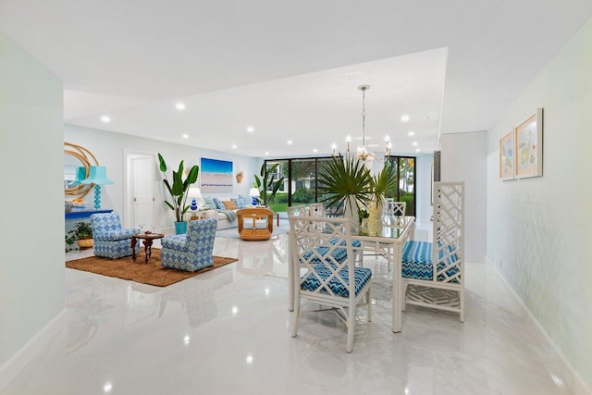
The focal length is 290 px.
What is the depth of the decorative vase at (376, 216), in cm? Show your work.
Edge pixels: (375, 200), (374, 236)
True span ≈ 39.0 cm
Span in pixels = √((375 − 374)² + (236 − 200)²) = 36 px
Distance from the camera = focal length × true span / span in pixels = 290 × 39.0 / 36 = 314.2 cm
